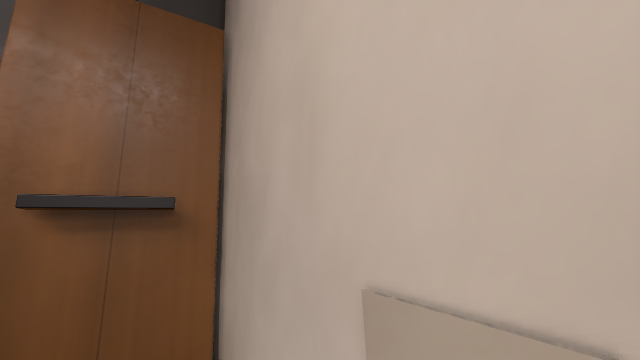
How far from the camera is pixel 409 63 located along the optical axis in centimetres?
19.6

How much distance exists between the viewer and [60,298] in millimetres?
726

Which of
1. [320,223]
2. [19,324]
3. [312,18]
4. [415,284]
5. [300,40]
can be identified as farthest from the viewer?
[19,324]

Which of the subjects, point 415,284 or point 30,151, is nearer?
point 415,284

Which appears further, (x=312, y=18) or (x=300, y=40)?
(x=300, y=40)

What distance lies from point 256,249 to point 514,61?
0.529 meters

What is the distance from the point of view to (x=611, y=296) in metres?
0.098

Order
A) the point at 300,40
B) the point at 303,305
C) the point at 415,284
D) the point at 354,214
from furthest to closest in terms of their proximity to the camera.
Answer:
the point at 300,40, the point at 303,305, the point at 354,214, the point at 415,284

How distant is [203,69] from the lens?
1069 mm

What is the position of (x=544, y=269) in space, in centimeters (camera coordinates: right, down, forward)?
(10.7, 4.3, 11.7)

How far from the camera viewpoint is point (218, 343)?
0.912 metres

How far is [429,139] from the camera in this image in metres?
0.176

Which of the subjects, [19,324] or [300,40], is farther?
[19,324]

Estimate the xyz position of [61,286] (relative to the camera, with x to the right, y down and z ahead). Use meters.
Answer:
(-0.771, 0.317, 0.732)

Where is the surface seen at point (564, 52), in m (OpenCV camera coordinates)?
(0.115, -0.060, 0.115)

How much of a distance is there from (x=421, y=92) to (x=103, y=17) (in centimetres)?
127.8

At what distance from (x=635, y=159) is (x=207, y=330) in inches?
43.40

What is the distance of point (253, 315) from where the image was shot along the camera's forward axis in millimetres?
536

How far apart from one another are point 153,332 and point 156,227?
0.343 m

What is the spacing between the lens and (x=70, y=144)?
80.5cm

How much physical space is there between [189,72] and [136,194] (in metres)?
0.542

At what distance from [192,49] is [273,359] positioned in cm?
118.2

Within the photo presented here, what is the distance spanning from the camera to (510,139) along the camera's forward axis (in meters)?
0.132
